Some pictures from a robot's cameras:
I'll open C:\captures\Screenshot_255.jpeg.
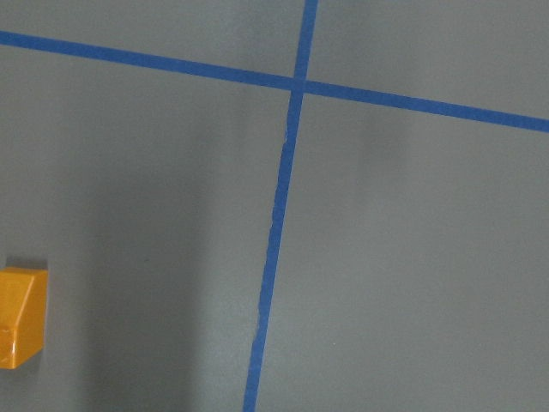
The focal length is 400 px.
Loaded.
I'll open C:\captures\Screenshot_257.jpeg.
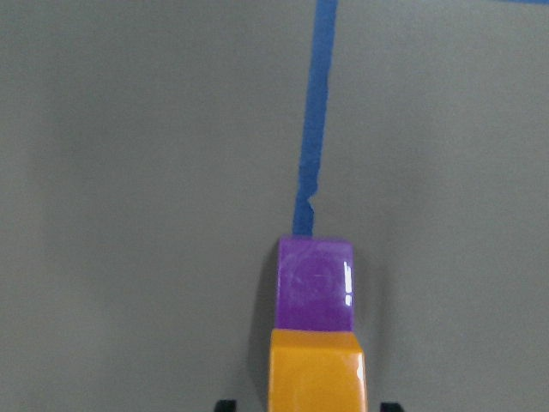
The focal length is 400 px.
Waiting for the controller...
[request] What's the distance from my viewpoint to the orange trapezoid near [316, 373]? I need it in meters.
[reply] The orange trapezoid near [316, 373] sits about 0.133 m away.
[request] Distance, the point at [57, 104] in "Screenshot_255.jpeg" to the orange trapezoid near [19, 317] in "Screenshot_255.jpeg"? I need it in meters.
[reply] I get 0.159 m.
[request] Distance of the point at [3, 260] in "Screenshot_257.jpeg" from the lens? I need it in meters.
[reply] Close to 0.195 m.
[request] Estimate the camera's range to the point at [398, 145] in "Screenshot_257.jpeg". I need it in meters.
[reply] Close to 0.186 m.
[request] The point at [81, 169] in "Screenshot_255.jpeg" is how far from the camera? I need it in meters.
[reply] Somewhere near 0.307 m.
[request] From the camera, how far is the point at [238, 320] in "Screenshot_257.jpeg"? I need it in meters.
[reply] Somewhere near 0.191 m.
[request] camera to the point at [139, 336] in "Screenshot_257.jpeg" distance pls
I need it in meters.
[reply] The depth is 0.193 m.
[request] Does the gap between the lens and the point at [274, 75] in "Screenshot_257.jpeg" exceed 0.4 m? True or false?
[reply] False
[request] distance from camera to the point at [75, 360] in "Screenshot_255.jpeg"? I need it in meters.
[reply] About 0.314 m.
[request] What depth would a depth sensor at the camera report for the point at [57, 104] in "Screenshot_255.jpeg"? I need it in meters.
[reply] Depth: 0.304 m.
